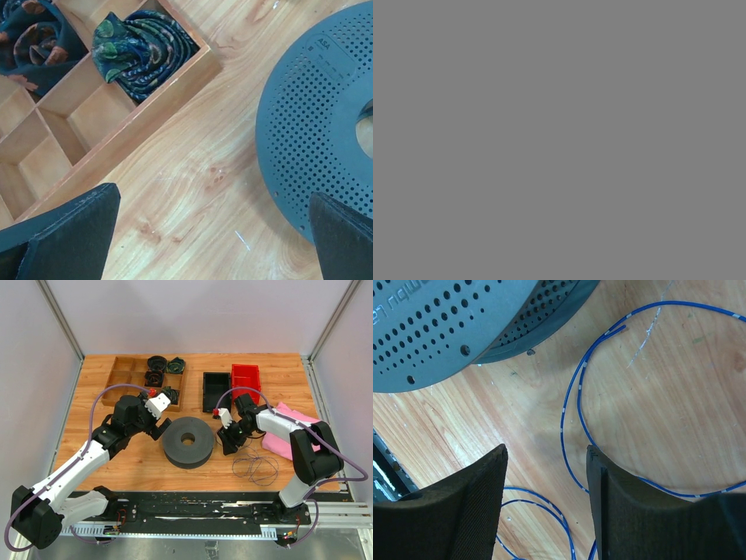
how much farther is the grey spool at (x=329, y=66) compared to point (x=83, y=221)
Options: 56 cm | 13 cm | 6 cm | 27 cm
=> 13 cm
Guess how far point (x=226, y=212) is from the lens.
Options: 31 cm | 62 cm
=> 31 cm
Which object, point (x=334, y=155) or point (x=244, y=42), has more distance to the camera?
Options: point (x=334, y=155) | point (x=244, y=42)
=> point (x=244, y=42)
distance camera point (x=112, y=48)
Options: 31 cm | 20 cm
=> 31 cm
